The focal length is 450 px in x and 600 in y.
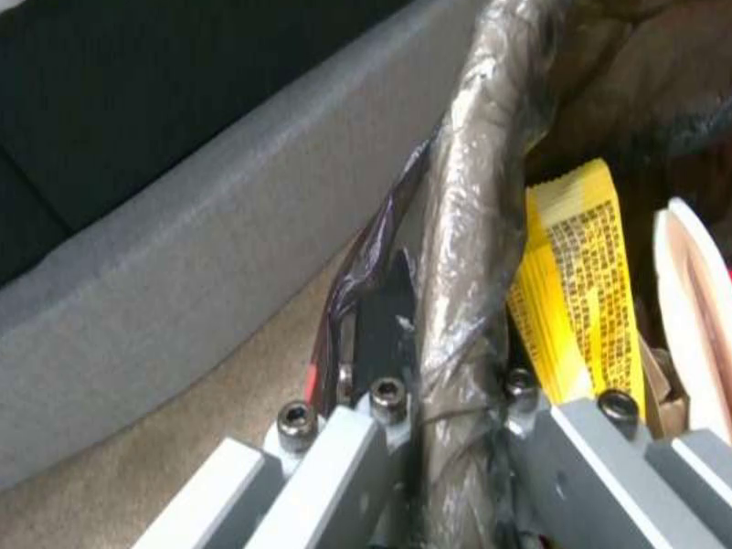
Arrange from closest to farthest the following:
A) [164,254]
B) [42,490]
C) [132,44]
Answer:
1. [132,44]
2. [164,254]
3. [42,490]

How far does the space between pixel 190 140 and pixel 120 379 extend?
0.190m

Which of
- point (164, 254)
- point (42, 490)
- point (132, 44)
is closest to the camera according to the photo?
point (132, 44)

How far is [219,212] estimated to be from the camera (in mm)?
364

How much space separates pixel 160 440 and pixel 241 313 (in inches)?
5.17

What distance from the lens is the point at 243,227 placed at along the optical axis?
38.9 cm

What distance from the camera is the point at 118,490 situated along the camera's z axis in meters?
0.440

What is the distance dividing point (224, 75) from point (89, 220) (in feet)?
0.433

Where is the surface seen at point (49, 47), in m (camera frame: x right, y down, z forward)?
(-0.187, -0.101, 0.258)

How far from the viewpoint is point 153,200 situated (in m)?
0.342

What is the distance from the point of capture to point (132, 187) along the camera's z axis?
335mm

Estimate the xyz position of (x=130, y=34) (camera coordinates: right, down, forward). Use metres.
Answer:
(-0.149, -0.114, 0.278)

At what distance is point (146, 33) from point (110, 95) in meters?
0.041

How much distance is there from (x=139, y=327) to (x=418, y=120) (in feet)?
1.004

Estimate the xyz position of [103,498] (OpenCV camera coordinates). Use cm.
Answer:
(-26.5, 17.0, 43.9)

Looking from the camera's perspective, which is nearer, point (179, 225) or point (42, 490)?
point (179, 225)

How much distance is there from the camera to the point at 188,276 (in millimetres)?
381

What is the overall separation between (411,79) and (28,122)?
29.9cm

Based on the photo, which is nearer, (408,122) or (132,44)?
(132,44)

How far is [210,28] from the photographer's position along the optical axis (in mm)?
302

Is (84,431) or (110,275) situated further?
(84,431)

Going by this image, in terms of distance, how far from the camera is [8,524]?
0.433 metres

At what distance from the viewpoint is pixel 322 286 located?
513 millimetres
